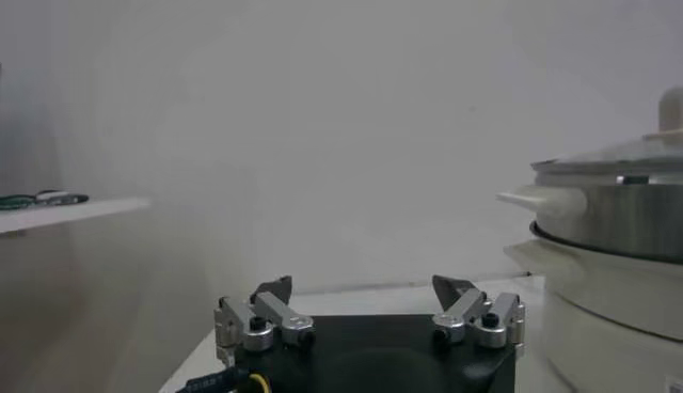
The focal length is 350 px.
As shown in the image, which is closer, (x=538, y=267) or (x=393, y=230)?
(x=538, y=267)

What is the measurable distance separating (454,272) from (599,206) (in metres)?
0.416

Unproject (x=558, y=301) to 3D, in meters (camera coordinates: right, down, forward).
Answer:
(0.208, 0.099, 0.339)

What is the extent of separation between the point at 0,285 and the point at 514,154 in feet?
3.340

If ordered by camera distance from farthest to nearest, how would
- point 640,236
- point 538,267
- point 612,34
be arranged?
point 612,34 > point 538,267 > point 640,236

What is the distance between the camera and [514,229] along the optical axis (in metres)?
0.662

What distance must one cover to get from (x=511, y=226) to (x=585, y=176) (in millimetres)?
403

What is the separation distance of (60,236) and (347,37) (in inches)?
26.15

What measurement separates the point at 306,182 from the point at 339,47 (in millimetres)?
252

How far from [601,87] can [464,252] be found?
391mm

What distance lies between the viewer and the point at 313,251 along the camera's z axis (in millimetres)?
669

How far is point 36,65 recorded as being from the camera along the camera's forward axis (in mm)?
642

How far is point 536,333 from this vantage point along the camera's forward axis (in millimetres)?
451

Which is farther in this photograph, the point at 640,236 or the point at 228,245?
the point at 228,245

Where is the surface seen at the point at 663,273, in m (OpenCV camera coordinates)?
(0.222, 0.052, 0.242)

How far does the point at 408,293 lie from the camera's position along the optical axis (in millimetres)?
627

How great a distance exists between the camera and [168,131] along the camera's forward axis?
0.653 metres

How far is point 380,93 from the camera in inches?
25.29

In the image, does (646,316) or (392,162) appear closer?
(646,316)

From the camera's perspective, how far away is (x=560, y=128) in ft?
2.113

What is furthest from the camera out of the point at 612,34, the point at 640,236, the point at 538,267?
the point at 612,34

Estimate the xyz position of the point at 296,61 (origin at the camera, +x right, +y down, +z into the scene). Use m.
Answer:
(-0.089, -0.252, 0.638)

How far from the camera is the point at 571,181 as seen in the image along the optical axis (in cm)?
29.6
